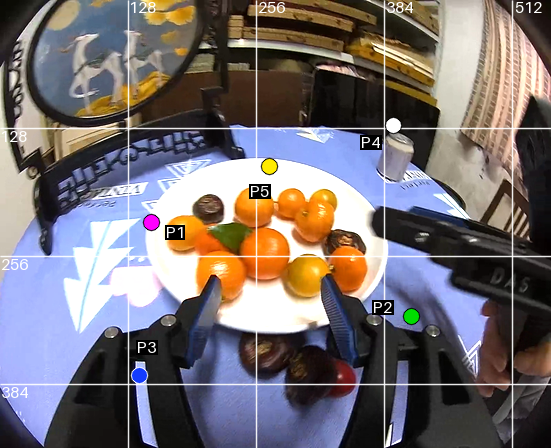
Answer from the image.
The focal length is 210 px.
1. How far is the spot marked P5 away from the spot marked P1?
188 millimeters.
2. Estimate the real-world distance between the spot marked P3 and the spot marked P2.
260 millimeters.
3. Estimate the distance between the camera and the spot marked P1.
189 millimeters.
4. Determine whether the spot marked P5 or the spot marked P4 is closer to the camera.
The spot marked P5.
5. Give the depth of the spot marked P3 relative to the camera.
113 millimeters.
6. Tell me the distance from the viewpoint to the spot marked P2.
171 millimeters.
